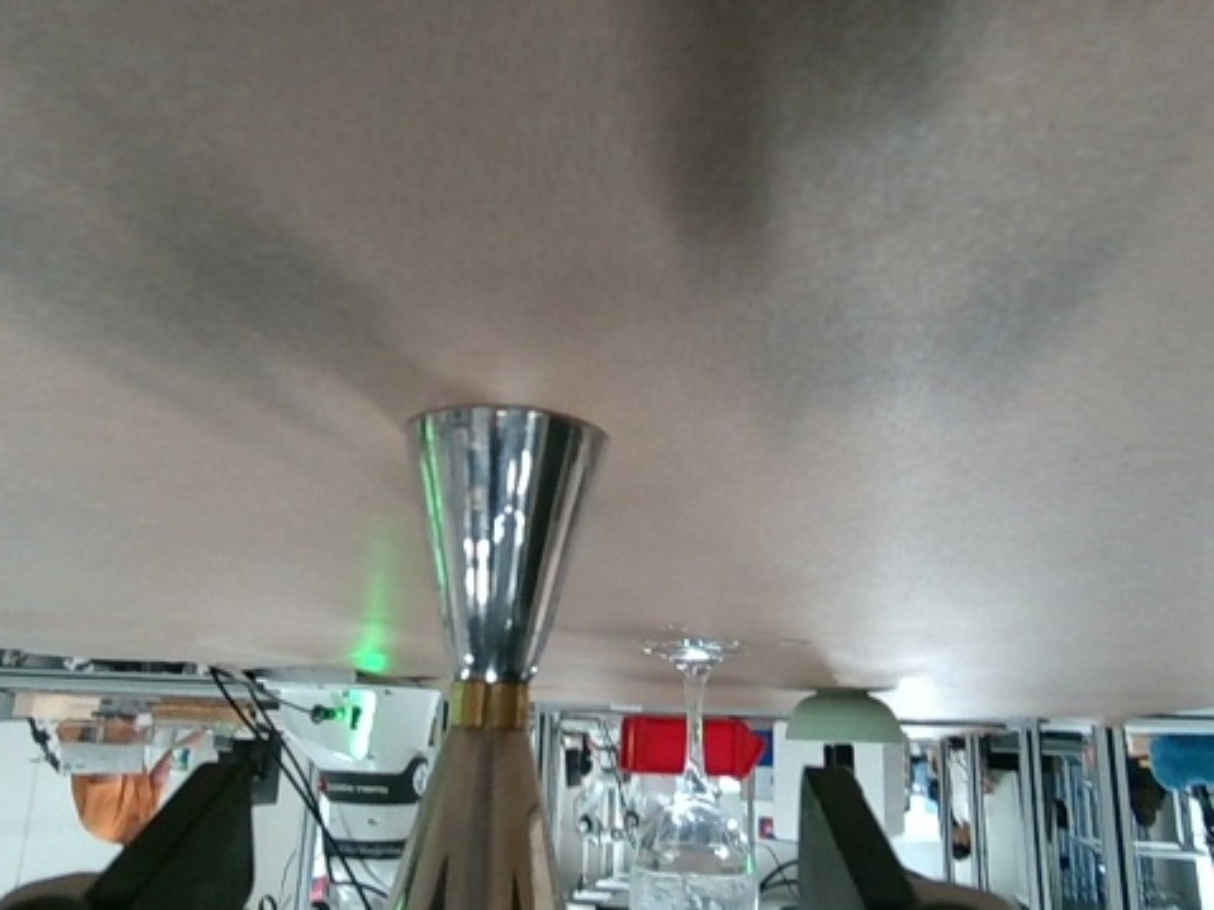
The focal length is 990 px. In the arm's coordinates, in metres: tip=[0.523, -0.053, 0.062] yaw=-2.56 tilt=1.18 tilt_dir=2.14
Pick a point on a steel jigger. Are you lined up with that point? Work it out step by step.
Steel jigger: at (498, 599)
Going straight down, the gripper lands at: (524, 828)
Gap right in the image ≈ -0.007 m
Gap up in the image ≈ -0.005 m (measured parallel to the ground, though from here the point appears above the landing spot)
Image right, in the arm's axes = (cos(yaw), sin(yaw)) = (cos(-2.56), sin(-2.56)) = (-0.836, -0.549)
Image up, in the arm's axes = (-sin(yaw), cos(yaw)) = (0.549, -0.836)
Move = gap right × image right + gap up × image up = -0.007 × (-0.836, -0.549) + (-0.005) × (0.549, -0.836) = (0.003, 0.008) m
New position = tip + move = (0.523, -0.053) + (0.003, 0.008) = (0.526, -0.045) m
Distance to move = √(0.003² + 0.008²) = 0.009 m
Lined up (within 0.02 m)? 0.009 < 0.02, so yes
